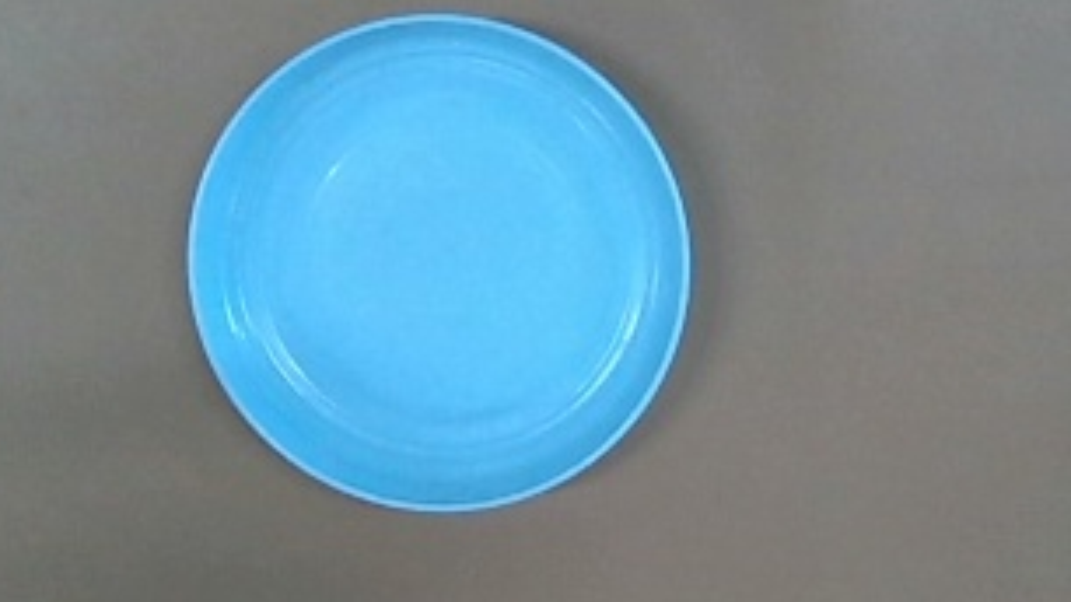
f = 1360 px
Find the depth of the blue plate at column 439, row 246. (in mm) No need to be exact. 552 mm
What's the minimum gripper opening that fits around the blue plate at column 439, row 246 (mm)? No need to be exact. 197 mm
